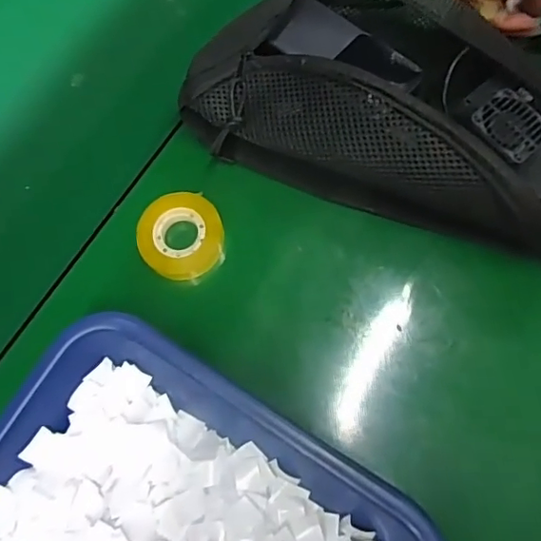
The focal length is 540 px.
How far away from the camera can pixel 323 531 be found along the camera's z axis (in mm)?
332

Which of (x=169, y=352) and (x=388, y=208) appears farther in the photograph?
(x=388, y=208)

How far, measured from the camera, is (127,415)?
350 millimetres

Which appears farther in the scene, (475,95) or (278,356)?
(278,356)

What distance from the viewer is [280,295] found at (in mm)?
406

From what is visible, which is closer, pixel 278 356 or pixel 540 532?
pixel 540 532

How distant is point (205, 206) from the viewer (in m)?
0.373

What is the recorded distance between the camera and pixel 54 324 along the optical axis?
38.0cm

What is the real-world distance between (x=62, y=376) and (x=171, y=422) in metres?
0.073

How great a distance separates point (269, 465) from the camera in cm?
33.6

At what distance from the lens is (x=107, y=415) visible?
1.143 feet

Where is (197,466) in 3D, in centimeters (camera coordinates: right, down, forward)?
(-4.4, 11.1, 34.0)

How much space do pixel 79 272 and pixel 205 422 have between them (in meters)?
0.137

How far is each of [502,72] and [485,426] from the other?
22.0 centimetres

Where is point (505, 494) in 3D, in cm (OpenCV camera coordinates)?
(13.4, 12.5, 34.7)

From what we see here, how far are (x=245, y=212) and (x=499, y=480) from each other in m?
0.231

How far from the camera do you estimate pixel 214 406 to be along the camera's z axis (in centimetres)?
34.4

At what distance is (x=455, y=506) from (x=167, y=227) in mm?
244

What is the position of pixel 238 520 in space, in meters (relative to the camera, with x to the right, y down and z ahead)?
(-0.019, 0.136, 0.329)

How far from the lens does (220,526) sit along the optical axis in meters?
0.322

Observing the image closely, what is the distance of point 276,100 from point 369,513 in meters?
0.254
